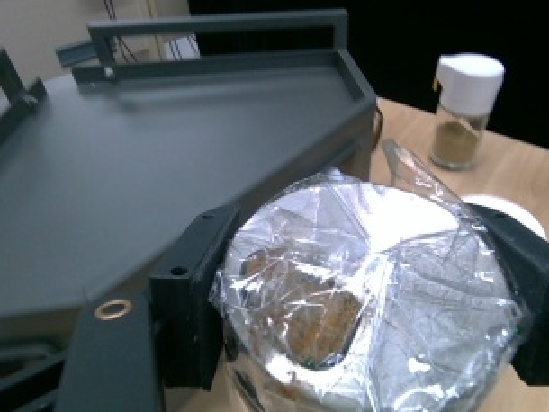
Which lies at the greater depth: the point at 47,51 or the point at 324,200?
The point at 47,51 lies farther out.
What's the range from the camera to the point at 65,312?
It's about 19.4 cm away.
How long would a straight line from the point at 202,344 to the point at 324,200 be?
Straight line: 4.0 cm.
